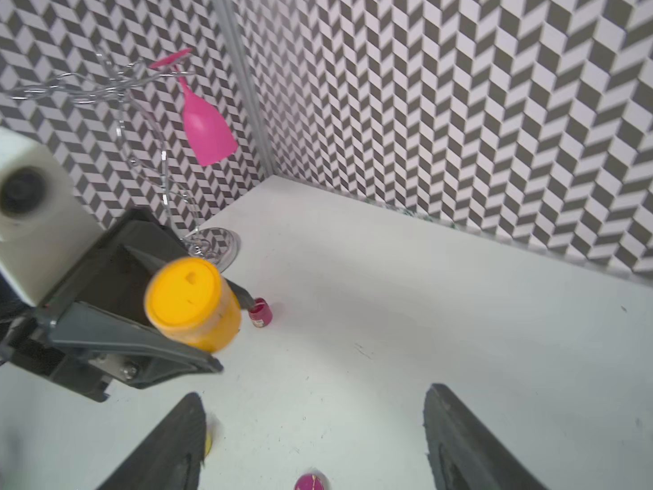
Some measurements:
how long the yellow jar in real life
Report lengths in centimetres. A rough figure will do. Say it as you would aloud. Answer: four centimetres
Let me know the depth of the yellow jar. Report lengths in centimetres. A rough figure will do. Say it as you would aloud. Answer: thirteen centimetres
